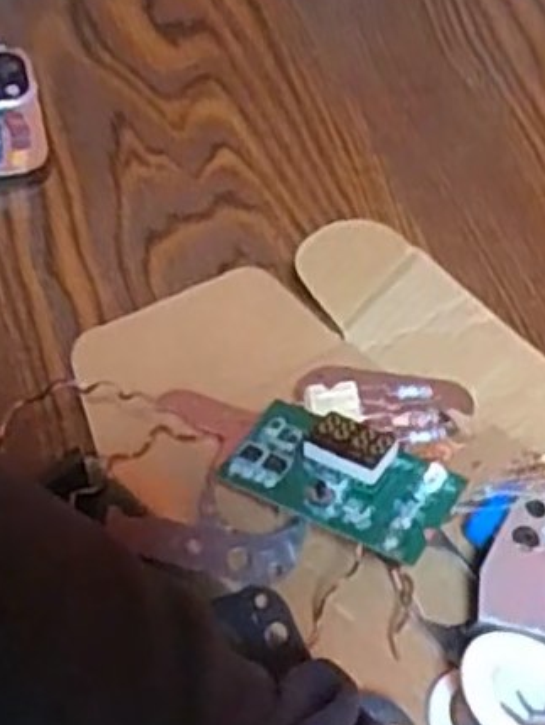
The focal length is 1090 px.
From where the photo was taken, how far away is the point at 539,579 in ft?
1.107

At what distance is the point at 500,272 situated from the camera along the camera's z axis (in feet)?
1.503

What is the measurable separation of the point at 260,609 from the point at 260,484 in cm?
3.8

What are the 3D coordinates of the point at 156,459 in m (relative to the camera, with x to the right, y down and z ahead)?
(-0.038, 0.032, 0.351)

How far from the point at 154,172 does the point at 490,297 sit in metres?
0.148

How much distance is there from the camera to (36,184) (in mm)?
457

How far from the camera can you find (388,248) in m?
0.426

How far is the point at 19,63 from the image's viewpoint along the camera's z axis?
1.597 ft

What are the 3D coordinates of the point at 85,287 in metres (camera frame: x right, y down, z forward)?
(-0.075, -0.029, 0.441)

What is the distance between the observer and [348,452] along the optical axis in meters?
0.319

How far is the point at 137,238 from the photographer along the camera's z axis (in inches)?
17.80

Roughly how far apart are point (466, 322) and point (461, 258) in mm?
45

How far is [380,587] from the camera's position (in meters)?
0.343

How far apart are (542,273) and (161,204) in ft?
0.518

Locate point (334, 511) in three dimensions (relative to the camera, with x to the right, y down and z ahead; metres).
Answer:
(0.018, 0.044, 0.315)

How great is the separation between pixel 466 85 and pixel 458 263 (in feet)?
0.313

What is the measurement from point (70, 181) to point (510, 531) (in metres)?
0.237

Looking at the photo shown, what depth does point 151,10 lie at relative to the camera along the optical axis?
0.522 m
